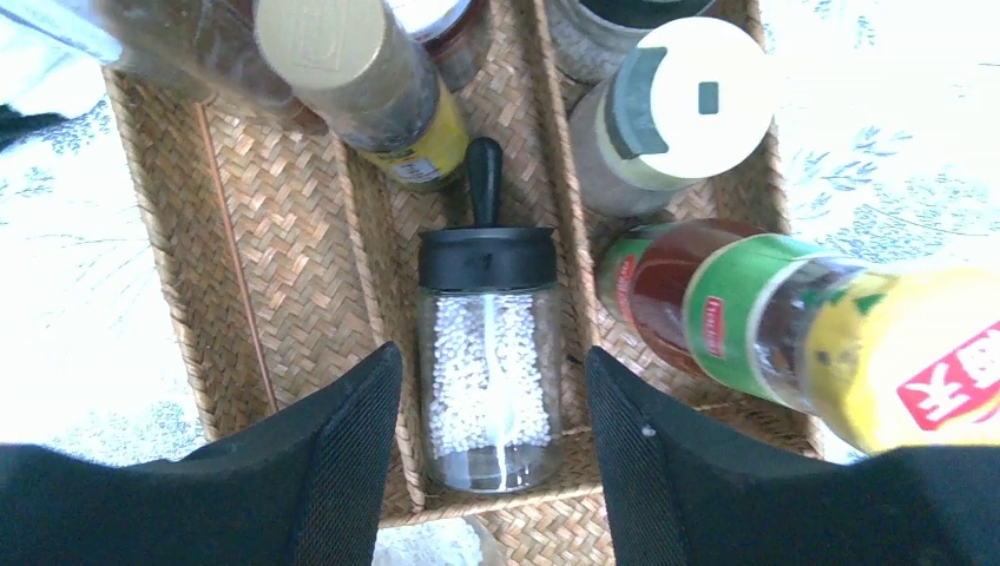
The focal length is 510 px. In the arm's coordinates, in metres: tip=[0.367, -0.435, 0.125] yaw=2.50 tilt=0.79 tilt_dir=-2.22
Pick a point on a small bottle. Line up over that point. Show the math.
Small bottle: at (785, 318)
Spot straight below the gripper: (496, 319)
Error right in the picture ≈ 0.059 m
Error up in the picture ≈ 0.016 m
Picture right, in the arm's axes = (cos(yaw), sin(yaw)) = (cos(2.50), sin(2.50)) = (-0.801, 0.598)
Picture up, in the arm's axes = (-sin(yaw), cos(yaw)) = (-0.598, -0.801)
Move = error right × picture right + error up × picture up = 0.059 × (-0.801, 0.598) + 0.016 × (-0.598, -0.801) = (-0.057, 0.022) m
Target = tip + move = (0.367, -0.435) + (-0.057, 0.022) = (0.310, -0.413) m
Distance to move = √((-0.057)² + 0.022²) = 0.061 m
Lined up to begin with (within 0.02 m)? 0.061 ≥ 0.02, so no
